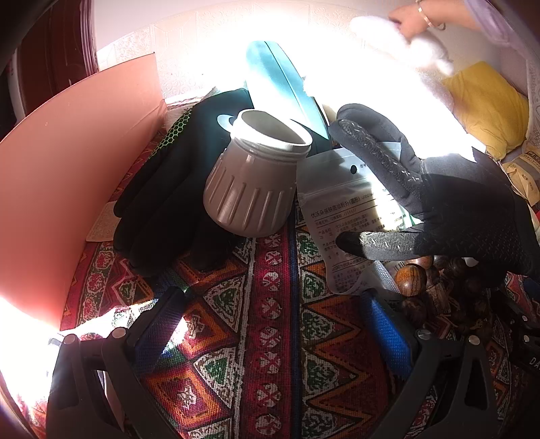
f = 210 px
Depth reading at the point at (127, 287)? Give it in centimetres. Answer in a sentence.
The camera is 9.3 cm from the point at (127, 287).
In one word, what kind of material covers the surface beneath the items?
Fabric
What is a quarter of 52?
13
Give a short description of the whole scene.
A gripper with two dark fingers reaches over a red patterned cloth cluttered with household items, including dark gloves, a ribbed container and a clear packet with printing on it. A large pinkish panel stands on the left, and a person's hand reaches in at the top right near something white and fluffy. A yellow cushion is visible in the background.
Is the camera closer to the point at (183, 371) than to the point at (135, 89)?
yes
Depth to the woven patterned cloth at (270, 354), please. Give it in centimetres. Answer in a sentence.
That's 7.3 cm.
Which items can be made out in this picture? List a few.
Black gloves, a ribbed grey-brown container, a clear packet, a yellow cushion
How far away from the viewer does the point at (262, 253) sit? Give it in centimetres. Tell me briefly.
Maybe 10.8 cm.
